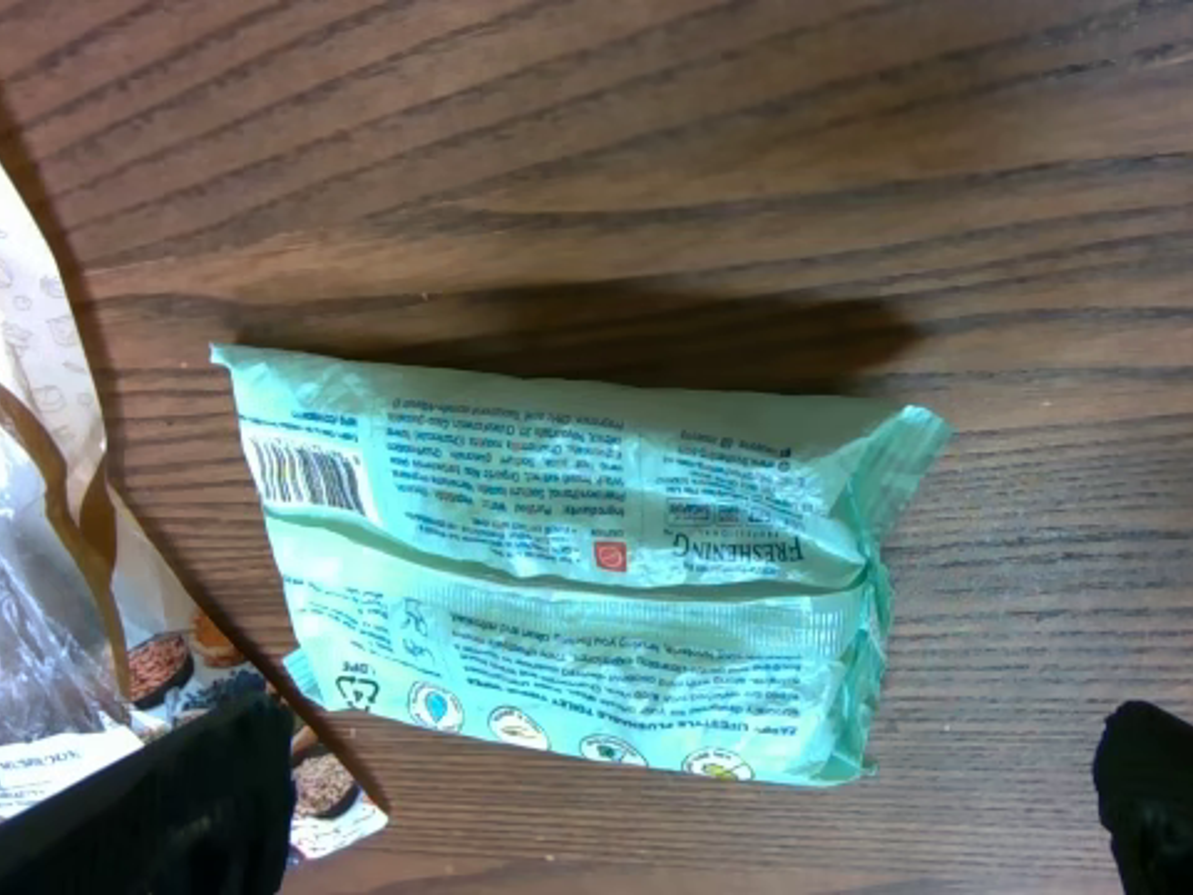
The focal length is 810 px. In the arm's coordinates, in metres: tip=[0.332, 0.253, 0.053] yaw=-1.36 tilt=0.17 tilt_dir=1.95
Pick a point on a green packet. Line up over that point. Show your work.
Green packet: pixel (580, 550)
Spot straight below the gripper: (752, 569)
Gap right in the picture ≈ -0.028 m
Gap up in the picture ≈ 0.001 m
Picture right, in the arm's axes = (cos(yaw), sin(yaw)) = (cos(-1.36), sin(-1.36)) = (0.209, -0.978)
Picture up, in the arm's axes = (-sin(yaw), cos(yaw)) = (0.978, 0.209)
Move = gap right * picture right + gap up * picture up = -0.028 * (0.209, -0.978) + 0.001 * (0.978, 0.209) = (-0.005, 0.028) m
Target = tip + move = (0.332, 0.253) + (-0.005, 0.028) = (0.327, 0.281) m
Length of the move = sqrt((-0.005)^2 + 0.028^2) = 0.028 m
Lined up to begin with (within 0.02 m)? 0.028 >= 0.02, so no
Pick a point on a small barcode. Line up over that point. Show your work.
Small barcode: pixel (304, 471)
Spot straight below the gripper: (752, 569)
Gap right in the picture ≈ -0.081 m
Gap up in the picture ≈ 0.006 m
Picture right, in the arm's axes = (cos(yaw), sin(yaw)) = (cos(-1.36), sin(-1.36)) = (0.209, -0.978)
Picture up, in the arm's axes = (-sin(yaw), cos(yaw)) = (0.978, 0.209)
Move = gap right * picture right + gap up * picture up = -0.081 * (0.209, -0.978) + 0.006 * (0.978, 0.209) = (-0.011, 0.080) m
Target = tip + move = (0.332, 0.253) + (-0.011, 0.080) = (0.321, 0.333) m
Length of the move = sqrt((-0.011)^2 + 0.080^2) = 0.081 m
Lined up to begin with (within 0.02 m)? 0.081 >= 0.02, so no
